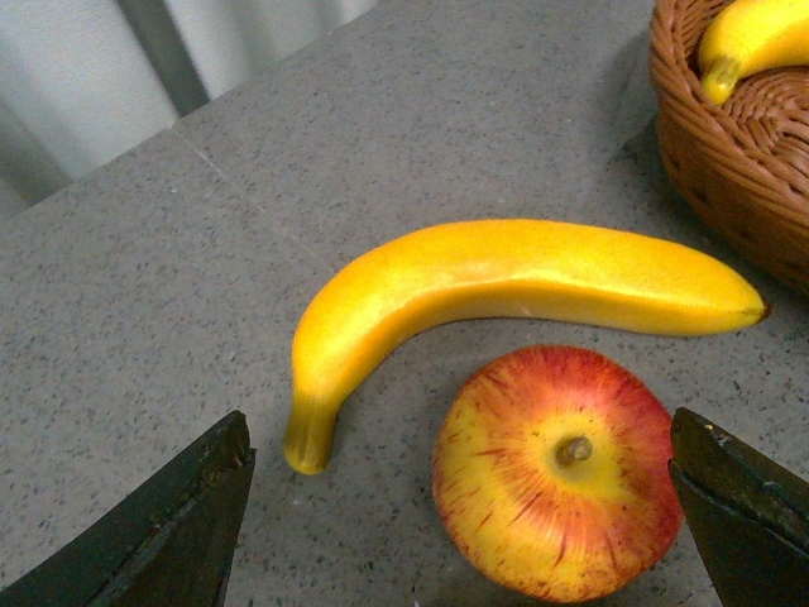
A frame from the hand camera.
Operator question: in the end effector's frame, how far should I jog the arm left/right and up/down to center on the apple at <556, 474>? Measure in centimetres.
Right: 2.8 centimetres, down: 3.1 centimetres
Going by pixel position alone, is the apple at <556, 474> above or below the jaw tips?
Below
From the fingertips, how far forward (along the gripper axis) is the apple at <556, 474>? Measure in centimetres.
Approximately 0.9 centimetres
